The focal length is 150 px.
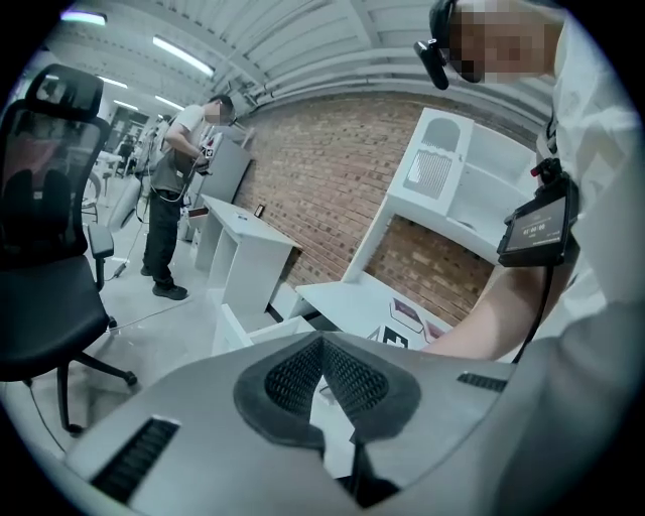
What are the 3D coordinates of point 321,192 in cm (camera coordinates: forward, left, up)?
(126.5, -0.7, 55.9)

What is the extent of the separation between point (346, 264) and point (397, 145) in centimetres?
102.2

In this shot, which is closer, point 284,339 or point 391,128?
point 284,339

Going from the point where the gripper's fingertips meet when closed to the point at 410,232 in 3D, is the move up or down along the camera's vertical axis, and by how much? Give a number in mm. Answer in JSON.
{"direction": "up", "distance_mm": 214}

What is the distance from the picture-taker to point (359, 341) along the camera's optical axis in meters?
0.092

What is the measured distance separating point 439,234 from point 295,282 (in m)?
1.159

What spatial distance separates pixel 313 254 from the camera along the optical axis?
126.0 centimetres

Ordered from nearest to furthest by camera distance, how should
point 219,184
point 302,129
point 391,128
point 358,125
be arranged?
1. point 391,128
2. point 358,125
3. point 302,129
4. point 219,184

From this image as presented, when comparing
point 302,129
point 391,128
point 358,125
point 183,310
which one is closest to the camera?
point 183,310

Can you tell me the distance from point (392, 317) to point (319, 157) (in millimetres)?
1453

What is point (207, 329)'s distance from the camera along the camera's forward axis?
0.864 meters

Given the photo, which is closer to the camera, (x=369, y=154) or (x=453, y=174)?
(x=453, y=174)

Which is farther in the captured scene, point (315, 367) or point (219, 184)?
point (219, 184)

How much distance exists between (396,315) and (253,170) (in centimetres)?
235.4

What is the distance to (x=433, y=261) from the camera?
2.662ft

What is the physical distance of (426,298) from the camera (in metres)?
0.813

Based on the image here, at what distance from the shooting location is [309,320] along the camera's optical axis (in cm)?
65.9

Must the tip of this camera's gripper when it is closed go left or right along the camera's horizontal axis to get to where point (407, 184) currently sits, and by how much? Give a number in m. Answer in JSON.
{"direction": "right", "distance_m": 0.409}

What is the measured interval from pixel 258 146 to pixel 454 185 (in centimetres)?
250.0

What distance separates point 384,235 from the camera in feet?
3.215

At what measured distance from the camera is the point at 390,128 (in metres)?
0.983

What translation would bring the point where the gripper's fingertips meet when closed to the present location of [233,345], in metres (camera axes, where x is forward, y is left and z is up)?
(0.137, 0.178, -0.117)

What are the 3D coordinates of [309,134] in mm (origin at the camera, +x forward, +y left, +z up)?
(1416, 124, 1359)

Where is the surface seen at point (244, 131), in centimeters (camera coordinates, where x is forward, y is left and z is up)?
(199.1, 130.4, 214.2)

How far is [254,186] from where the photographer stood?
1816 millimetres

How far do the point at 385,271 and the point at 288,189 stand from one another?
1213 mm

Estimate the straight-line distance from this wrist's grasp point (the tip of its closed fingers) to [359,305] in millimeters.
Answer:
536
